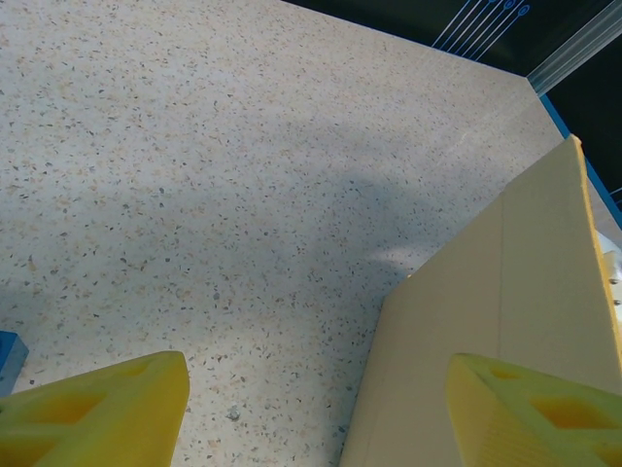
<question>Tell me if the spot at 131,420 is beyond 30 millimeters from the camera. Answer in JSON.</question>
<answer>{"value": true}</answer>
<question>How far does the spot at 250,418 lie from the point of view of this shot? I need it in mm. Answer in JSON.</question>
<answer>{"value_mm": 222}</answer>
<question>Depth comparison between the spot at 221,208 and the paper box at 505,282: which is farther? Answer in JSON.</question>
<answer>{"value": "spot at 221,208"}</answer>
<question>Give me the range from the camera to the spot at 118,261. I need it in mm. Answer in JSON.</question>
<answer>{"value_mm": 229}</answer>
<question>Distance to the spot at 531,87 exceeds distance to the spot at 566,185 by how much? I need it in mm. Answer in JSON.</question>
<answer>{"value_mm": 550}</answer>
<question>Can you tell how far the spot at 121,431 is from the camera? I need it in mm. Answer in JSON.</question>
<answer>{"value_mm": 65}</answer>
